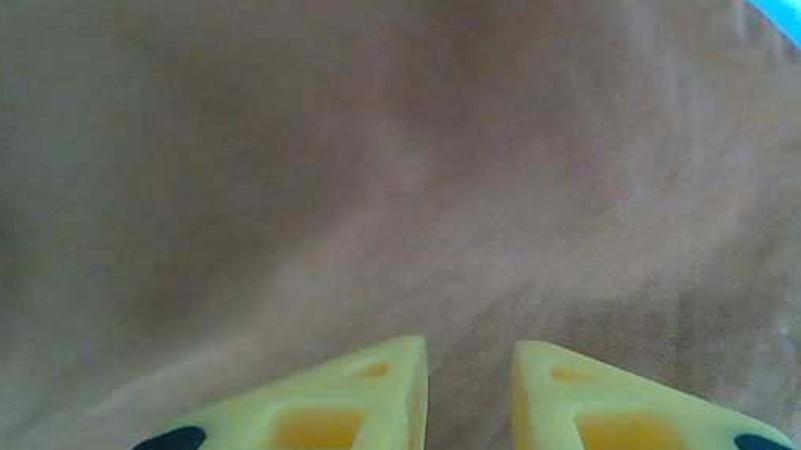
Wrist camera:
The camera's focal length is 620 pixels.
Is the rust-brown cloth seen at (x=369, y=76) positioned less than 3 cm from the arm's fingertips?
No
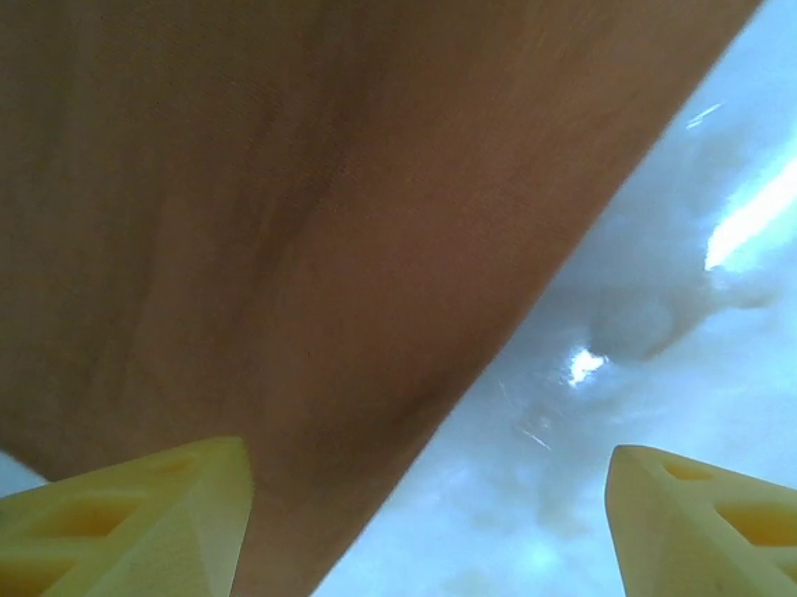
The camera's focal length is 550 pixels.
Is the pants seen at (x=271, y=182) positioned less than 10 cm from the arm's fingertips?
Yes
